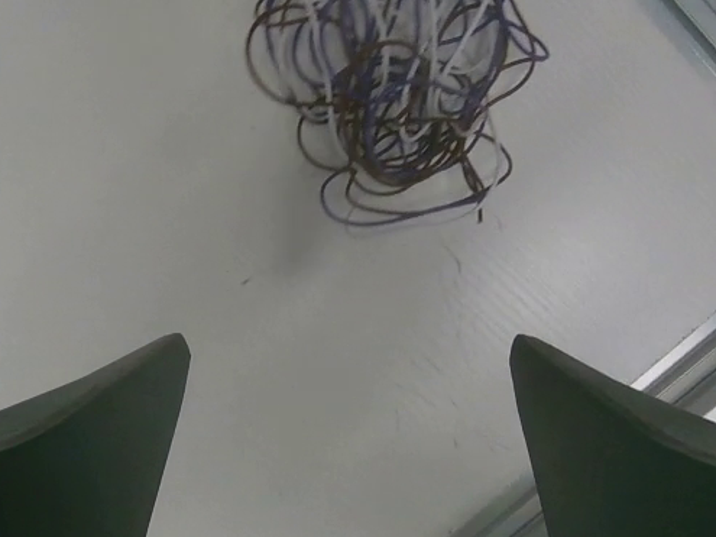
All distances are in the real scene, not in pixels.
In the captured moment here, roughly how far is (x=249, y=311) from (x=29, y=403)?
21.1 cm

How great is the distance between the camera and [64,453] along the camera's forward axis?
8.6 cm

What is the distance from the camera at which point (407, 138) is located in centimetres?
27.9

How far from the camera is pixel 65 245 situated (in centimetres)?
30.2

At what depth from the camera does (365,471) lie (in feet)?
1.050

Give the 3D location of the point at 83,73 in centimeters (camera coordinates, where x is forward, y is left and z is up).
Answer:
(28.7, 14.0, 10.0)

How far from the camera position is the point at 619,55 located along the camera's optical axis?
27.7 cm

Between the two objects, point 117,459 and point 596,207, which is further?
point 596,207

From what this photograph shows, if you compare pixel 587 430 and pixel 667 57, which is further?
pixel 667 57

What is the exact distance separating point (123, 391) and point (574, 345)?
0.833 ft

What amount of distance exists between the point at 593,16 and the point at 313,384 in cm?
23.4

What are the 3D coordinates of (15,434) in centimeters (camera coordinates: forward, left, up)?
(7.9, 4.9, -2.4)

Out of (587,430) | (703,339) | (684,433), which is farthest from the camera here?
(703,339)

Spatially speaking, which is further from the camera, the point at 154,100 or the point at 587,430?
the point at 154,100

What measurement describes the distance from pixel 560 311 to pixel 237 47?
0.705 feet

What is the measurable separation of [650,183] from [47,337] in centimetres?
33.4

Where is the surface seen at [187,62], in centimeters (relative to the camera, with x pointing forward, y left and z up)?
(28.5, 8.6, 10.4)

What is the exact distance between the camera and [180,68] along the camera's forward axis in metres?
0.285

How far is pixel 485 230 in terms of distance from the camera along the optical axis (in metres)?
0.293

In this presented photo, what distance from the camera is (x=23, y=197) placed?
0.981 ft

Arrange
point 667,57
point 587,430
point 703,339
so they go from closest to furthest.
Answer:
point 587,430
point 667,57
point 703,339

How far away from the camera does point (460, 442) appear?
1.035ft

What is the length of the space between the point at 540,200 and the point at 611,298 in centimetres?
6.6
